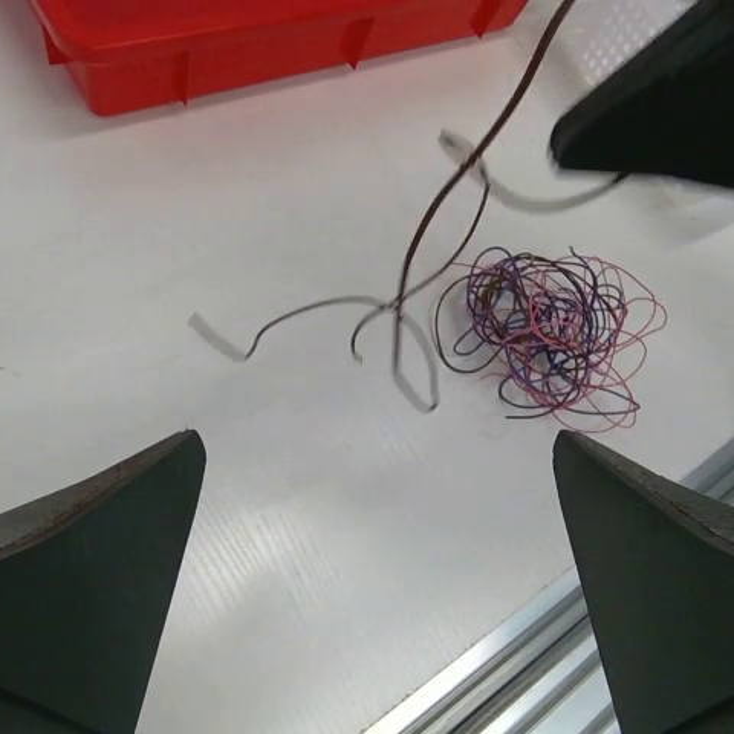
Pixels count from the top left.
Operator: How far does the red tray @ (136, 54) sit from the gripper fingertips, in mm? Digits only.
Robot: 316
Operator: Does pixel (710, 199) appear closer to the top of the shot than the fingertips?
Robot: yes
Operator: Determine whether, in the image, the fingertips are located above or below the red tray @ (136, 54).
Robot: below
